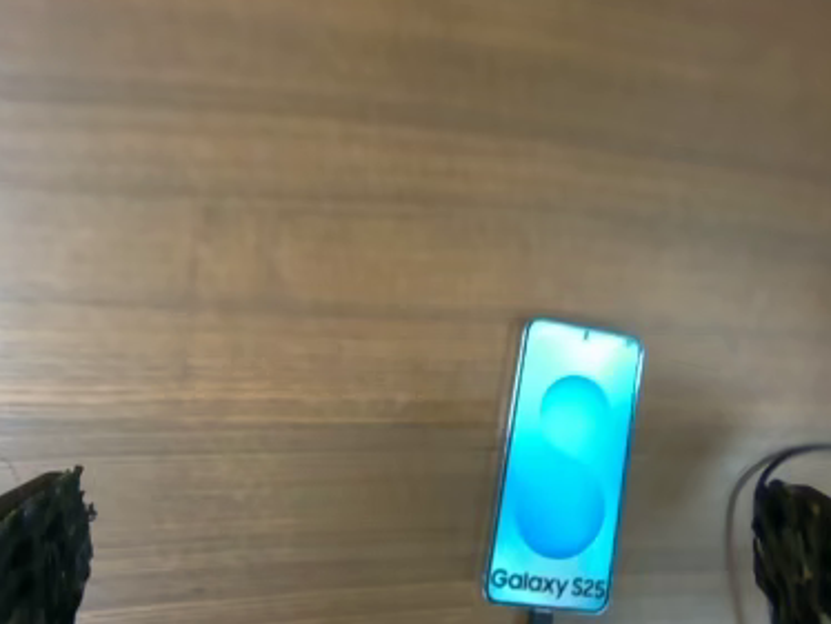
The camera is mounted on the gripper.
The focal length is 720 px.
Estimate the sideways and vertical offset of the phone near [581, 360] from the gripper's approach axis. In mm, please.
right 78; down 147

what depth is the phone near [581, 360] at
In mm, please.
388

